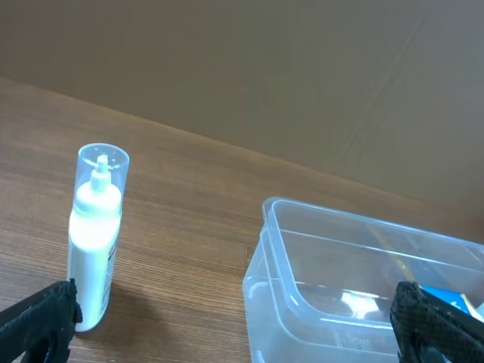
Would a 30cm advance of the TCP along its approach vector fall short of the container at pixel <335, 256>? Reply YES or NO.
NO
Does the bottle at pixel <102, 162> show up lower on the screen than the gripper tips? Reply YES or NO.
NO.
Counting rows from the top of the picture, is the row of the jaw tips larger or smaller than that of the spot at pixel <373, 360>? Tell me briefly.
The row number is smaller for the jaw tips.
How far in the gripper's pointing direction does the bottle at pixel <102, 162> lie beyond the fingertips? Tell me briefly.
Something like 11.2cm.
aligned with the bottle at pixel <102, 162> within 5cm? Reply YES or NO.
NO
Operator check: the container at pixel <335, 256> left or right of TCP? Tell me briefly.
Right, no doubt.
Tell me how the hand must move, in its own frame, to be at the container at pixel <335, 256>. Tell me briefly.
Move the gripper 10.4cm to the right, 15.0cm down and 20.5cm forward.
